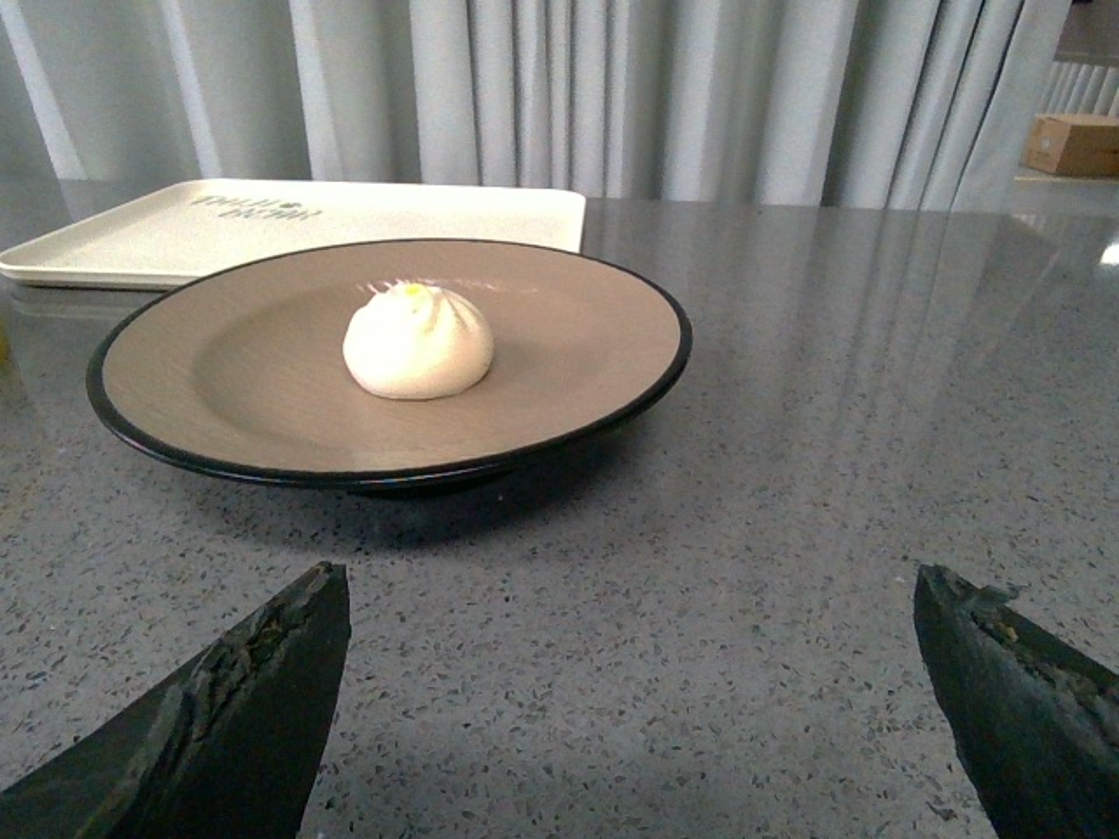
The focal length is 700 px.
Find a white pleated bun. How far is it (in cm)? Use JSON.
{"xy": [417, 341], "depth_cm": 25.8}
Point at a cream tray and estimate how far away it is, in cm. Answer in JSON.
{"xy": [159, 236], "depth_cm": 55.2}
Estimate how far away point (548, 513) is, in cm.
24.9
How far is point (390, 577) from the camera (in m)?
0.219
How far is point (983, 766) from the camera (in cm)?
8.5
